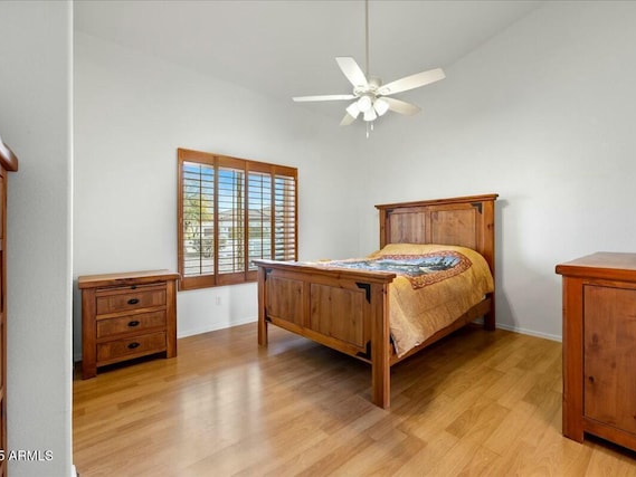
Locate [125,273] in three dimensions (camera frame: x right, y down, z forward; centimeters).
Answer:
(-184, 33, 306)

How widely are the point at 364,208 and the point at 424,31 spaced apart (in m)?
2.60

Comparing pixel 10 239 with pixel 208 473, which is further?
pixel 208 473

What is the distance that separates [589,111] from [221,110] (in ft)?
13.0

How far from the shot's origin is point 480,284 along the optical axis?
10.7 ft

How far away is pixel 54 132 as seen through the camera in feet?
3.62

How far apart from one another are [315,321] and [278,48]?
293 cm

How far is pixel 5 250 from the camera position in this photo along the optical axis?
103cm

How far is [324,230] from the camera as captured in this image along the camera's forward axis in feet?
15.9

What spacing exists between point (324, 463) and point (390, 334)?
86cm

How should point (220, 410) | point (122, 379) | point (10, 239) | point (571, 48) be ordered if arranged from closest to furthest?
1. point (10, 239)
2. point (220, 410)
3. point (122, 379)
4. point (571, 48)

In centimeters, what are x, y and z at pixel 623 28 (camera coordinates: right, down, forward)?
(290, -200, 283)

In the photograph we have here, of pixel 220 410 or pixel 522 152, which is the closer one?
pixel 220 410

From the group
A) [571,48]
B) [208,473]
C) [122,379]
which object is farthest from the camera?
[571,48]

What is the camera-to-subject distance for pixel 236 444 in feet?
5.62

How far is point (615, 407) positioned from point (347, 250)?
385 cm

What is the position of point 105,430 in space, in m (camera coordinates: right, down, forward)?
(-1.23, 1.12, 1.85)

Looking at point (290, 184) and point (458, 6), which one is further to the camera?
point (290, 184)

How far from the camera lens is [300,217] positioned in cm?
454

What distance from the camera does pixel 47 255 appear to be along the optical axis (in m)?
1.09

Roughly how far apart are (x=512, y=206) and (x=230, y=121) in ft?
11.6

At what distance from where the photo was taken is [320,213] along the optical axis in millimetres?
4799

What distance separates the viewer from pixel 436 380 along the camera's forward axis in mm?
2385
